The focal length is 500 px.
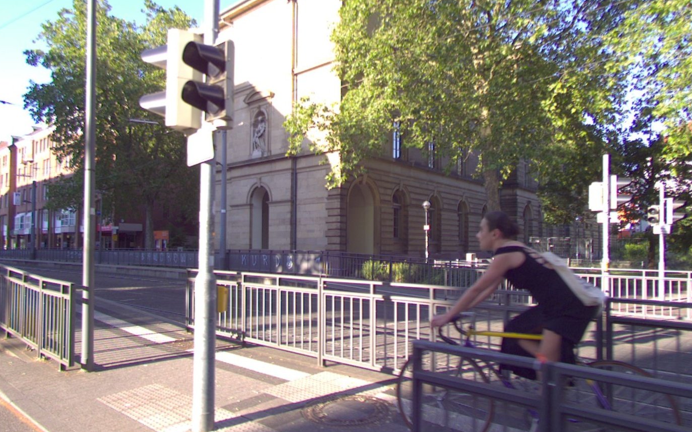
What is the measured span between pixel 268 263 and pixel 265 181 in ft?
33.0

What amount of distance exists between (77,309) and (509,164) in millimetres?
12945

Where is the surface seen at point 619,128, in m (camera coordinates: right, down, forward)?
(11.83, -3.69, 22.24)

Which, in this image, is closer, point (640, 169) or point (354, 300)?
point (354, 300)

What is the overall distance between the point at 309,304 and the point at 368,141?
368 inches

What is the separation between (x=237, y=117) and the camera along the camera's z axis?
3.66m

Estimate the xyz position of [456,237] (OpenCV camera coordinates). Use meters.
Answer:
(7.69, 1.48, 35.13)

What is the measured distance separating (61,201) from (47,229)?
29.6 meters

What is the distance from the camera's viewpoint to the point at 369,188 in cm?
2747

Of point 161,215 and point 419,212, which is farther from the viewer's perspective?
point 161,215

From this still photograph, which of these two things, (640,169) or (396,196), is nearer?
(640,169)

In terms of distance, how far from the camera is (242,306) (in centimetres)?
1112

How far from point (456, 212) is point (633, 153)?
1168 cm

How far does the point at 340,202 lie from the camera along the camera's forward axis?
25364 millimetres

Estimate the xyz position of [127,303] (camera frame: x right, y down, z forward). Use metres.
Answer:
(-5.04, 1.97, 11.40)

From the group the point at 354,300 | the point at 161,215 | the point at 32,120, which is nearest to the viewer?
the point at 354,300

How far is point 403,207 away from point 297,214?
6813 mm

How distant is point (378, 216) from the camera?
27964 millimetres

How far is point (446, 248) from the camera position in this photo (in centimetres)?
3393

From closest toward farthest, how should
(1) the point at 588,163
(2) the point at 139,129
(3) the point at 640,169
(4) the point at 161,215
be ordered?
1. (3) the point at 640,169
2. (1) the point at 588,163
3. (2) the point at 139,129
4. (4) the point at 161,215

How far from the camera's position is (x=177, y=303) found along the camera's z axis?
11664 millimetres

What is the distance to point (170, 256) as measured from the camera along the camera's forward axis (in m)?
25.2

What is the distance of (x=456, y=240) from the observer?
3522 centimetres
